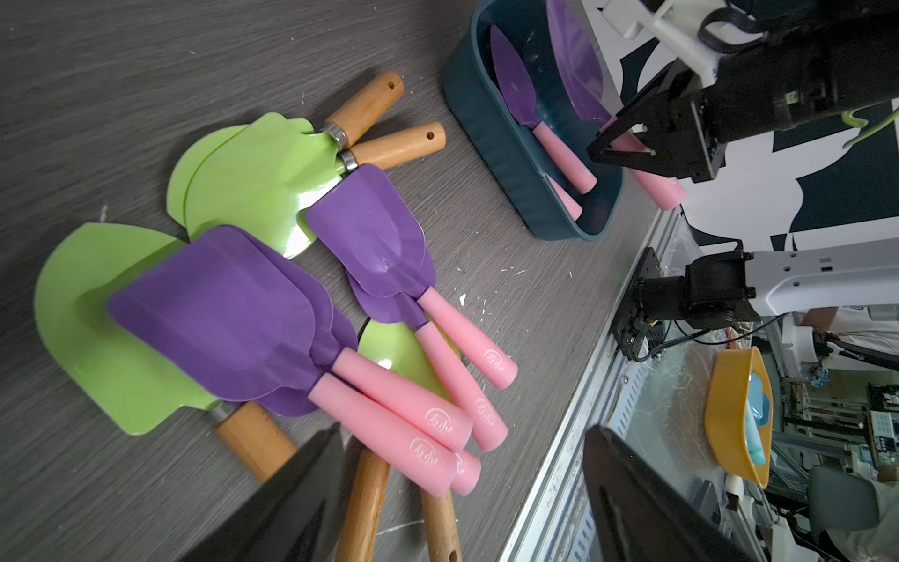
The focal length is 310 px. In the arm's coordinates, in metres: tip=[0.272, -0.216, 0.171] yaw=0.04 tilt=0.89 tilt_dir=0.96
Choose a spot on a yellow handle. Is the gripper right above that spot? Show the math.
Yellow handle: at (376, 98)
Where the gripper would land: (341, 394)
Gap right in the picture: about 0.016 m
Gap up in the picture: about 0.202 m
Picture right, in the arm's axes = (cos(yaw), sin(yaw)) = (cos(0.04), sin(0.04)) = (0.999, 0.040)
Picture up, in the arm's axes = (-sin(yaw), cos(yaw)) = (-0.040, 0.999)
Move = gap right * picture right + gap up * picture up = 0.016 * (0.999, 0.040) + 0.202 * (-0.040, 0.999) = (0.008, 0.202) m
Goal = tip + move = (0.272, -0.216) + (0.008, 0.202) = (0.280, -0.014) m
Distance to move = sqrt(0.008^2 + 0.202^2) = 0.202 m
Lined up (within 0.02 m)? 0.202 >= 0.02, so no
